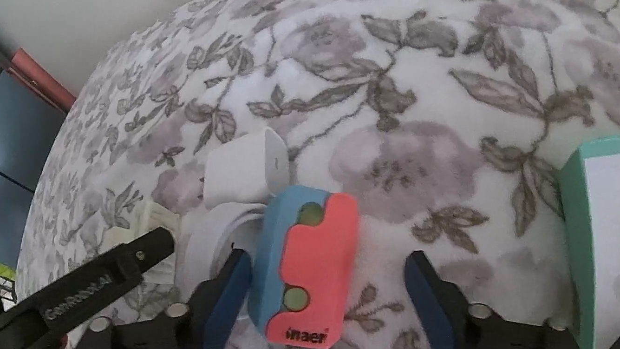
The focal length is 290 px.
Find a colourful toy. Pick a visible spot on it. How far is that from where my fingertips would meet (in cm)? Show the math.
Where the fingertips would meet: at (327, 256), depth ≈ 12.9 cm
Colourful toy: at (303, 266), depth ≈ 11.2 cm
Ahead = object depth − fingertip depth = 11.2 − 12.9 = -1.7 cm
Right of the fingertips ≈ -1.0 cm
Down from the fingertips ≈ -0.1 cm
Straight-line distance = √(ahead² + right² + down²) = √((-1.7)² + (-1.0)² + (-0.1)²) = 2.0 cm
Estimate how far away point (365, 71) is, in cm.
17.5
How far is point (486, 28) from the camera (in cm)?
14.8
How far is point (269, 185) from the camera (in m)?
0.139
